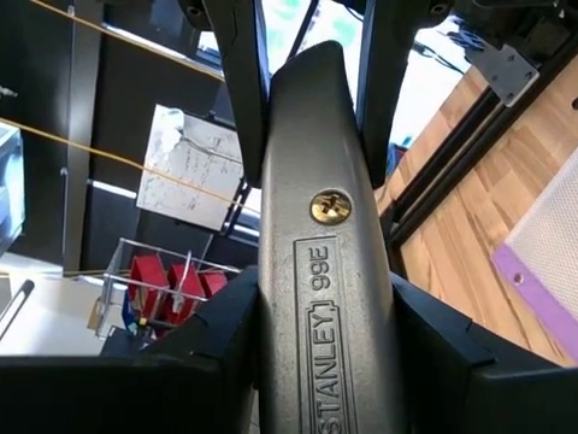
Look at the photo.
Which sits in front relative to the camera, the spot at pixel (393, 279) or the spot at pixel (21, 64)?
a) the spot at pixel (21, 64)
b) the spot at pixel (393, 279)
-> b
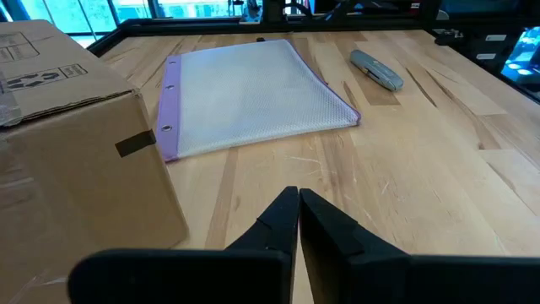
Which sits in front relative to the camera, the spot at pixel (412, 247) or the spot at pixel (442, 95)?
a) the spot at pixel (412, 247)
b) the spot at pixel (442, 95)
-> a
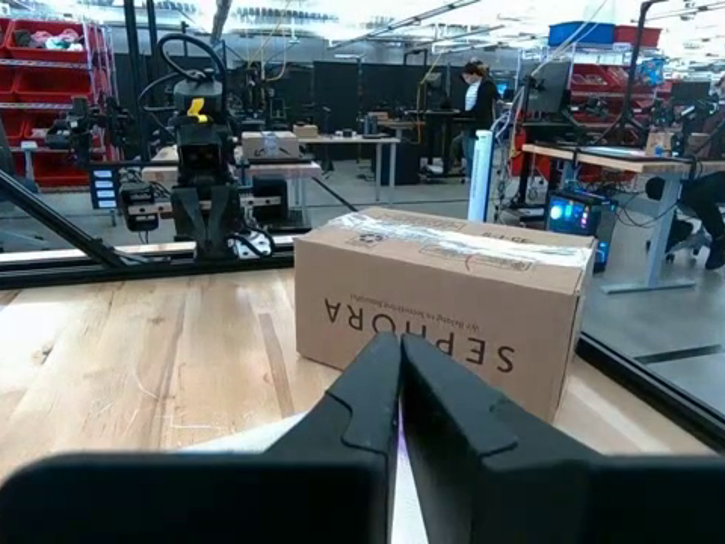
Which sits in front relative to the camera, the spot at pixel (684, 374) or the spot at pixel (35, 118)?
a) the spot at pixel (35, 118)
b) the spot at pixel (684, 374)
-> b
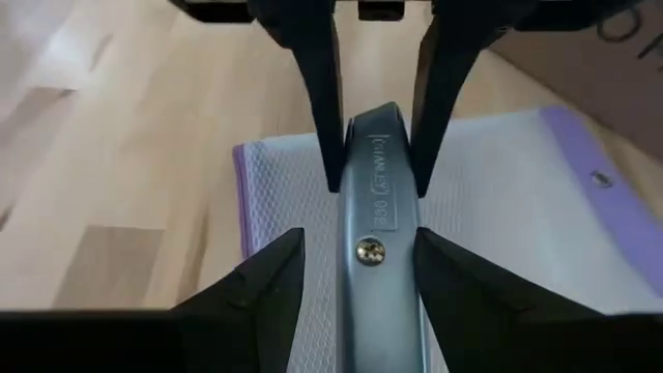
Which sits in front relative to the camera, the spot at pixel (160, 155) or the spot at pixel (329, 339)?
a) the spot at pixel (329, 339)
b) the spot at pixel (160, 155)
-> a
